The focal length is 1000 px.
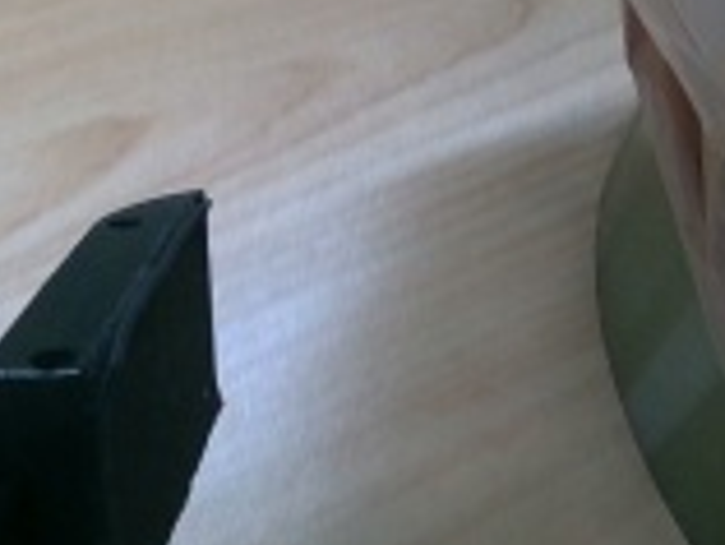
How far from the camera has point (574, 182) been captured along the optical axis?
0.590 feet

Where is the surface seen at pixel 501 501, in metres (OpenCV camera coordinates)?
(0.020, 0.033, 0.147)

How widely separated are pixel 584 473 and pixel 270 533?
0.157 feet

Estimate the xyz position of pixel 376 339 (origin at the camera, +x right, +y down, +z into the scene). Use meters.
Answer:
(0.002, 0.010, 0.157)

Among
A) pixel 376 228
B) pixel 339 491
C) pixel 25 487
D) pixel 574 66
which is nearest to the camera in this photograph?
pixel 25 487

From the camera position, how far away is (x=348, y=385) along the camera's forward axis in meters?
0.152

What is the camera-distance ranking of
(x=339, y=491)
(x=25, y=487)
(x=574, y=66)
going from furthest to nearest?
(x=574, y=66), (x=339, y=491), (x=25, y=487)

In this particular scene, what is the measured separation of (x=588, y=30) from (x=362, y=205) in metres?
0.068

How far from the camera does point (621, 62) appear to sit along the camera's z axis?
19.8 centimetres

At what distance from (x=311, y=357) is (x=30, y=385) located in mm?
84

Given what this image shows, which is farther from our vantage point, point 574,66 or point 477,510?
point 574,66

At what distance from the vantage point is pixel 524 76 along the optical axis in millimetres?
191

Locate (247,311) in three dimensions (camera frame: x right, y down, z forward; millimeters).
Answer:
(-18, 6, 155)

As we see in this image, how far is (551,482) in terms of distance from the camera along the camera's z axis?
0.492ft

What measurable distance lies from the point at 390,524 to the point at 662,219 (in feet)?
0.227

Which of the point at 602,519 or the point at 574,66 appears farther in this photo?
the point at 574,66

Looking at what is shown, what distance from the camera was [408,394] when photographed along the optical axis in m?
0.153

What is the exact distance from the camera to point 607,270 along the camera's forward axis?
170mm

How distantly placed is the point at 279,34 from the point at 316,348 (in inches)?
2.52

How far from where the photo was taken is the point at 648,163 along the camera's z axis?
177 millimetres

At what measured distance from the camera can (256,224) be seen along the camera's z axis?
0.536 feet

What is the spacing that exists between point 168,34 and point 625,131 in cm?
8.7
